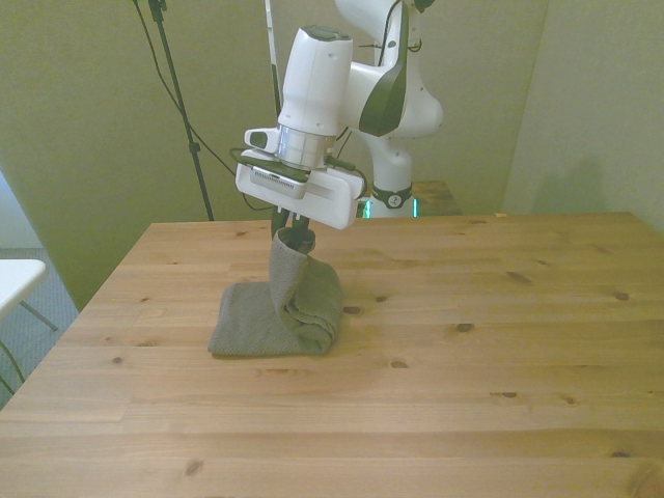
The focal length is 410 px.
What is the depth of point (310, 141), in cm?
56.0
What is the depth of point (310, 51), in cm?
51.6
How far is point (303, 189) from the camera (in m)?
0.607
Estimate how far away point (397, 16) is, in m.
0.665
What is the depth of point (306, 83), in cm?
52.8
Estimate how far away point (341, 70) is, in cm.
53.3
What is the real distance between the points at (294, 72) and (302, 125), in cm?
6.6
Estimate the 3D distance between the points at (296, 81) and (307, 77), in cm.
1.7
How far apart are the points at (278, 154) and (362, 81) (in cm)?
16.5
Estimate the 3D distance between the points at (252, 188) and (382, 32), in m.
0.344
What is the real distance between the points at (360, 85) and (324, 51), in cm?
10.0
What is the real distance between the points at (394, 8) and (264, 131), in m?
0.308
